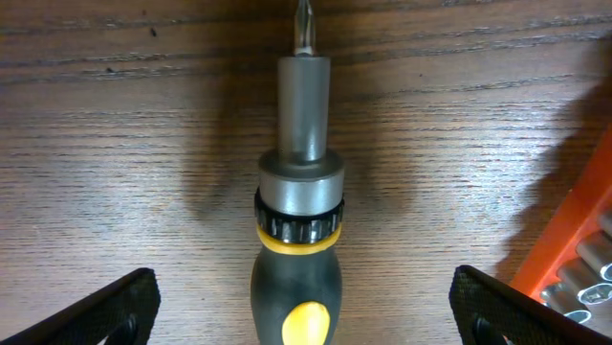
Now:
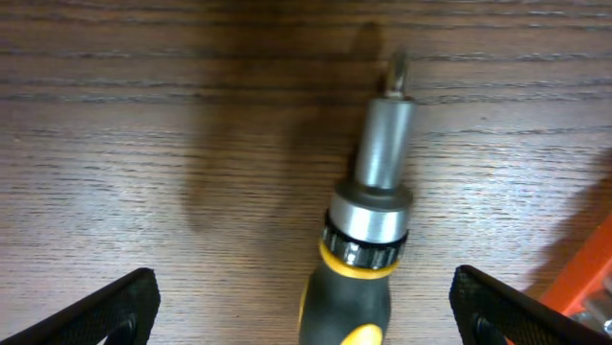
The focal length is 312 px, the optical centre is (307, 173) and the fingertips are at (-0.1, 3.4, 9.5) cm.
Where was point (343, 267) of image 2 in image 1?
[277, 245]
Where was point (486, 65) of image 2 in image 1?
[413, 13]
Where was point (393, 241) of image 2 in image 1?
[323, 212]
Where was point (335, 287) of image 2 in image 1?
[274, 266]
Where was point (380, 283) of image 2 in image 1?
[320, 257]
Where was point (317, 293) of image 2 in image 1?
[261, 274]
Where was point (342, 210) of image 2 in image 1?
[267, 184]
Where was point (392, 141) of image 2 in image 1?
[308, 104]
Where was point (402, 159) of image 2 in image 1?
[323, 125]
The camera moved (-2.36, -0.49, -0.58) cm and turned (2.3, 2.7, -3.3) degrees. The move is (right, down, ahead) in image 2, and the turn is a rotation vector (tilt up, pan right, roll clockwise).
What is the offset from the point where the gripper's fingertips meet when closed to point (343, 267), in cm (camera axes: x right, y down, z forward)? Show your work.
Same point in image 1: (277, 245)
Lens distortion: small
With the camera's turn undone = (277, 245) rotated by (-2.3, -2.7, 3.3) degrees = (257, 256)
Disparity in x = 257 - 343 = -86 px
Pixels from centre = 257 - 307 = -50 px
Depth = (focal length × move right - pixels from centre × move ahead) / disparity = (312 × (-2.36) - (-50) × (-0.58)) / (-86) = (-736.32 - 29) / (-86) = -765.32 / (-86) = 8.9 cm
Right of the camera = (x - centre x) × depth / focal length = (343 - 307) × 8.9 / 312 = 1.0 cm
Down from the camera = (y - centre y) × depth / focal length = (267 - 173) × 8.9 / 312 = 2.7 cm
From the fingertips = (right, down, depth) - fingertips = (1.0, 2.7, 8.9) - (-0.1, 3.4, 9.5) = (1.1, -0.7, -0.6) cm
Between the fingers? yes
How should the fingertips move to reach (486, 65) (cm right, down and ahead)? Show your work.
Same point in image 1: (413, 13)
Lens distortion: small
With the camera's turn undone = (413, 13) rotated by (-2.3, -2.7, 3.3) degrees = (403, 36)
Disparity in x = 403 - 486 = -83 px
Pixels from centre = 403 - 307 = 96 px
Depth = (focal length × move right - pixels from centre × move ahead) / disparity = (312 × (-2.36) - 96 × (-0.58)) / (-83) = (-736.32 - (-55.68)) / (-83) = -680.64 / (-83) = 8.2 cm
Right of the camera = (x - centre x) × depth / focal length = (486 - 307) × 8.2 / 312 = 4.7 cm
Down from the camera = (y - centre y) × depth / focal length = (65 - 173) × 8.2 / 312 = -2.8 cm
From the fingertips = (right, down, depth) - fingertips = (4.7, -2.8, 8.2) - (-0.1, 3.4, 9.5) = (4.8, -6.2, -1.3) cm
Between the fingers? no
